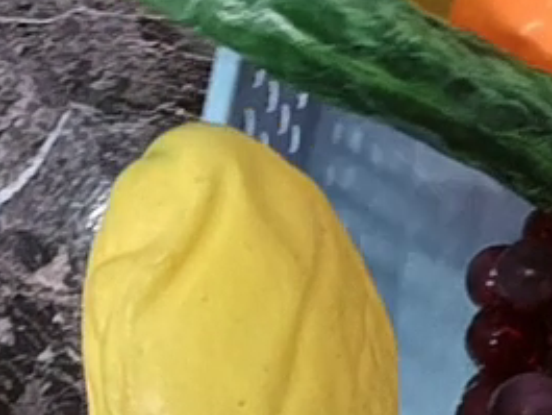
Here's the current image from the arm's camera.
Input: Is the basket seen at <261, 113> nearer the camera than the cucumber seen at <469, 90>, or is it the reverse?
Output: It's the cucumber.
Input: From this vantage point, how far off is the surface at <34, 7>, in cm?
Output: It's about 27.8 cm away.
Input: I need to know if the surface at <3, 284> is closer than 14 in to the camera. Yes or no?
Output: Yes
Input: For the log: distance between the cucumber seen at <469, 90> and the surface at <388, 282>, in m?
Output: Best guess: 0.096 m.
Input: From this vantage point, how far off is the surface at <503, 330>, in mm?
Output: Estimated at 170 mm.
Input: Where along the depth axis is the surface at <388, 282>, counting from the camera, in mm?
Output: About 222 mm.
